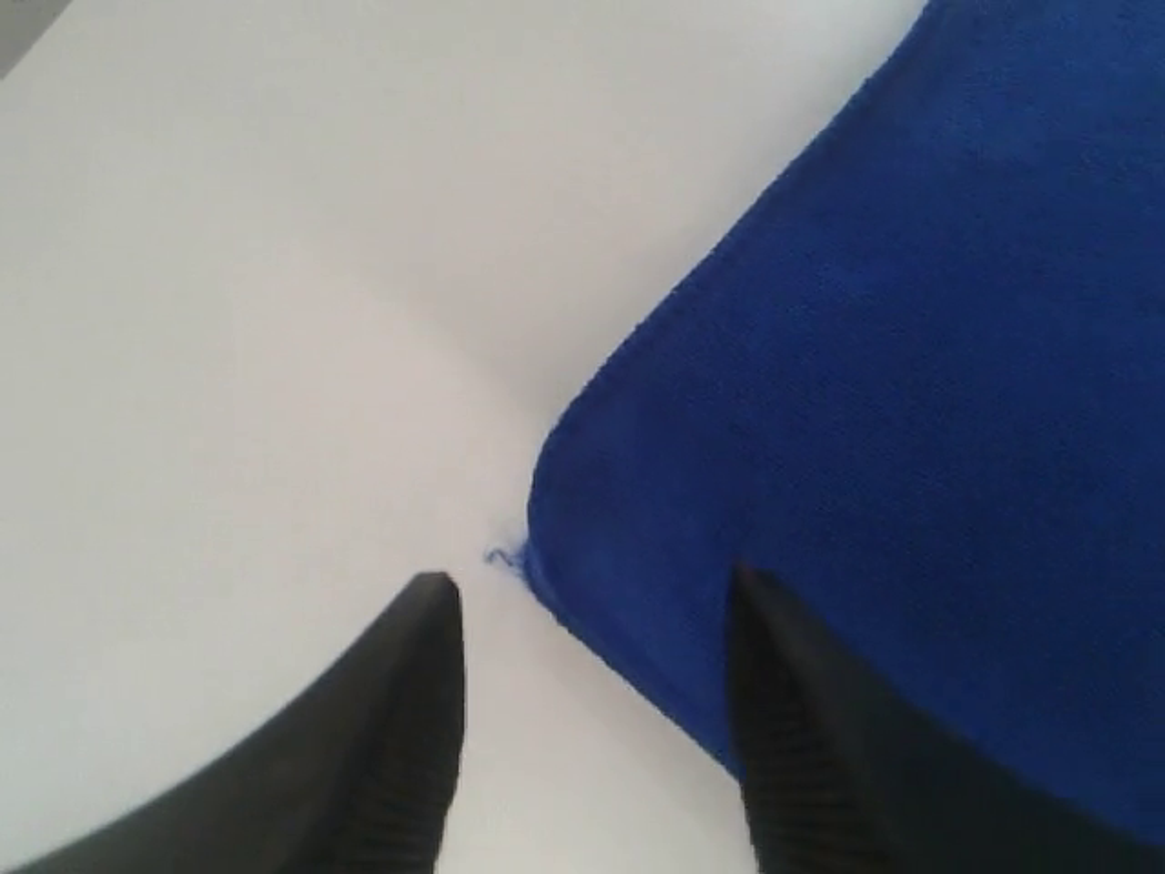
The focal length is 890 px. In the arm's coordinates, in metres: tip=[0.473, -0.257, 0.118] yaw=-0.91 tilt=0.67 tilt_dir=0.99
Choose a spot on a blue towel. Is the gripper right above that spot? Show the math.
Blue towel: at (892, 405)
Where the gripper would land: (678, 640)
Error right in the picture ≈ 0.048 m
Error up in the picture ≈ 0.049 m
Picture right, in the arm's axes = (cos(yaw), sin(yaw)) = (cos(-0.91), sin(-0.91)) = (0.614, -0.790)
Picture up, in the arm's axes = (-sin(yaw), cos(yaw)) = (0.790, 0.614)
Move = error right * picture right + error up * picture up = 0.048 * (0.614, -0.790) + 0.049 * (0.790, 0.614) = (0.068, -0.008) m
Target = tip + move = (0.473, -0.257) + (0.068, -0.008) = (0.541, -0.265) m
Distance to move = sqrt(0.068^2 + (-0.008)^2) = 0.068 m
Lined up (within 0.02 m)? 0.068 >= 0.02, so no
